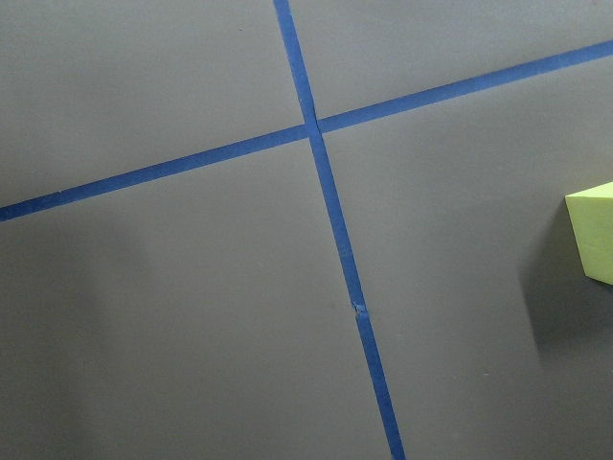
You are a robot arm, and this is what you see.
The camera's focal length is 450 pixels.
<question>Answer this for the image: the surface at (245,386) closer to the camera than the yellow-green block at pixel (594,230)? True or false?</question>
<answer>False.</answer>
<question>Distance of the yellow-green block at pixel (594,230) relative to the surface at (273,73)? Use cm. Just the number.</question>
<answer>23.9</answer>
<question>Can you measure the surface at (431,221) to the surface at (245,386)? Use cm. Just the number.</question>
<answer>18.3</answer>
